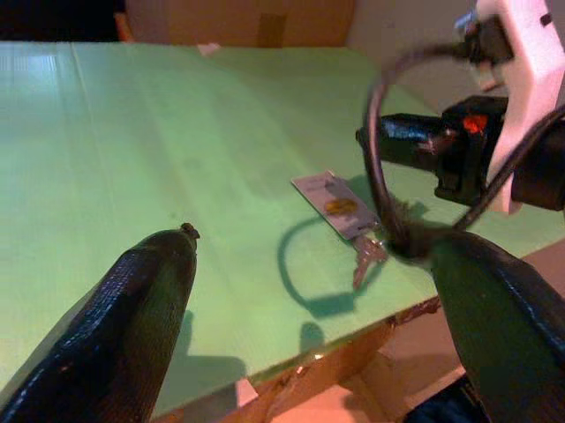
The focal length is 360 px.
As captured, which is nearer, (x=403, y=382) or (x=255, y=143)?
(x=255, y=143)

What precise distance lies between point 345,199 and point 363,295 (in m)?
0.11

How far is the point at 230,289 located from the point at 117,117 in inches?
9.38

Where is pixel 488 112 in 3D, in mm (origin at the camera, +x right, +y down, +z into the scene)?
(106, -55, 183)

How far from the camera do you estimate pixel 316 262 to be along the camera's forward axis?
0.29m

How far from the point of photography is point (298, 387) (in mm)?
669

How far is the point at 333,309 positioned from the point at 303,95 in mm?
334

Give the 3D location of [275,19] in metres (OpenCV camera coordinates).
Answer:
(-0.016, -0.325, 0.574)

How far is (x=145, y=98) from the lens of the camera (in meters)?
0.41

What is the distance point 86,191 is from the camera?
29.0 cm

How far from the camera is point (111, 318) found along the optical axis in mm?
61

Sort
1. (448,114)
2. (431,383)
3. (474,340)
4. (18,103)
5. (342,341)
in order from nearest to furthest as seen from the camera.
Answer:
1. (474,340)
2. (448,114)
3. (342,341)
4. (18,103)
5. (431,383)

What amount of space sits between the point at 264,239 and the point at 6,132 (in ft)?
0.84

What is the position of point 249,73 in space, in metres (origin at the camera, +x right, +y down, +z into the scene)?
(-0.052, -0.208, 0.508)

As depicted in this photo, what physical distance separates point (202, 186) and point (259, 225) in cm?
6.6

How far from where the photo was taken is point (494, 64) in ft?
0.53

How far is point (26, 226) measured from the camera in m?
0.25

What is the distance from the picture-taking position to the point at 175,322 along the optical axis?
82 mm

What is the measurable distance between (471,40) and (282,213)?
19.9cm

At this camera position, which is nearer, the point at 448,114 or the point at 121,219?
the point at 448,114

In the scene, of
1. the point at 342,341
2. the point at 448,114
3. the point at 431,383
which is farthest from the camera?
the point at 431,383

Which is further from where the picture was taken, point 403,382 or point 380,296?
point 403,382

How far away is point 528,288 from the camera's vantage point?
0.07 m
